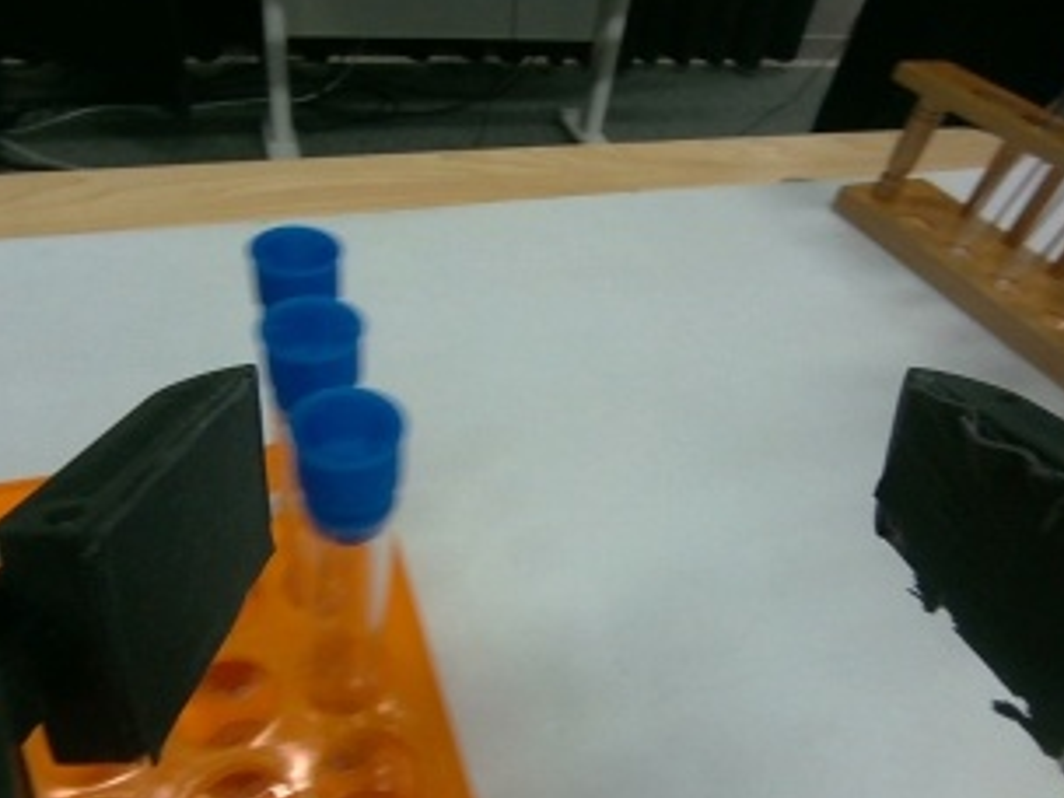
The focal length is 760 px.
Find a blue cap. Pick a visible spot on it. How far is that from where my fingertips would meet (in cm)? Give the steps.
Where the fingertips would meet: pixel (571, 396), depth ≈ 11.2 cm
Blue cap: pixel (348, 418), depth ≈ 10.8 cm
Forward = object depth − fingertip depth = 10.8 − 11.2 = -0.4 cm
Right of the fingertips ≈ -3.2 cm
Down from the fingertips ≈ 0.3 cm
Total distance = √(forward² + right² + down²) = √((-0.4)² + (-3.2)² + 0.3²) = 3.2 cm
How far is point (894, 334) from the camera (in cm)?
35.4
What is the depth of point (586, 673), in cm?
21.0
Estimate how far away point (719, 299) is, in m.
0.36
